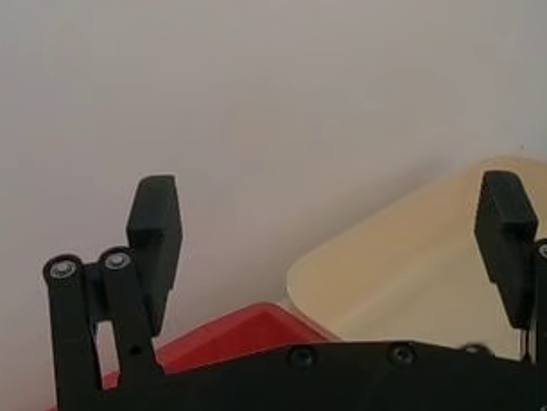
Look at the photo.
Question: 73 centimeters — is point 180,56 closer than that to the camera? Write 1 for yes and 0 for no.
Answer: 1

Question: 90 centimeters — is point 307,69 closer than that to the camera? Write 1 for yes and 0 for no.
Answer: 1

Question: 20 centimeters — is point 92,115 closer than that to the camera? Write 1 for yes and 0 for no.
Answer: 0

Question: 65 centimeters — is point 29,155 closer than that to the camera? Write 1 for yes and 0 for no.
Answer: 1

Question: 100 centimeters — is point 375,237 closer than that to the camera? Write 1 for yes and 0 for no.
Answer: 1

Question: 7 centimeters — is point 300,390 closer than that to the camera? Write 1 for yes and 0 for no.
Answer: 0

